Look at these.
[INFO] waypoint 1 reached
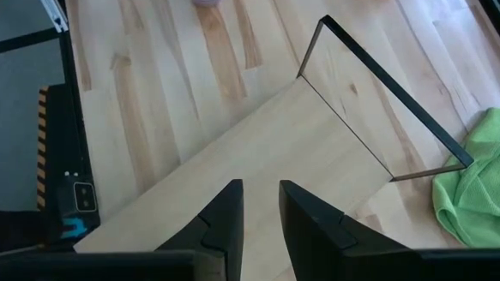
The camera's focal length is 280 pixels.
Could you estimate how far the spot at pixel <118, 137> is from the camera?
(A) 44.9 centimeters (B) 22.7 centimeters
A

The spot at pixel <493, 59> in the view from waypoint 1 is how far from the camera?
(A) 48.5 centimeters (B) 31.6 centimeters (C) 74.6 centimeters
A

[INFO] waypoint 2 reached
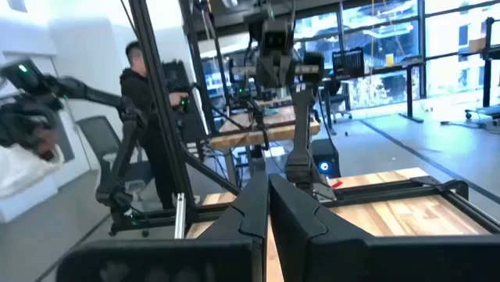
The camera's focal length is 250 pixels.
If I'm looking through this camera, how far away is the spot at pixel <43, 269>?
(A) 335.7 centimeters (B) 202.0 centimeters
B

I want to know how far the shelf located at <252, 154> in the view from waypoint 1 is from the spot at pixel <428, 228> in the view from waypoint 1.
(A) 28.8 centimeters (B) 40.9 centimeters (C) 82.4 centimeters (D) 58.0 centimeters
A

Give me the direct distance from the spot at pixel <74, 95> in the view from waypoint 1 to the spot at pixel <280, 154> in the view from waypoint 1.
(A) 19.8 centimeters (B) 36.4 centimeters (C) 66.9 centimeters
B

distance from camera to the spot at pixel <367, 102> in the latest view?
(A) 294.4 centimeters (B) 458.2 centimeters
B

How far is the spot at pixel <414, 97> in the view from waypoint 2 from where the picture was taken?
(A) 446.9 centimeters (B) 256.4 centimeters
A

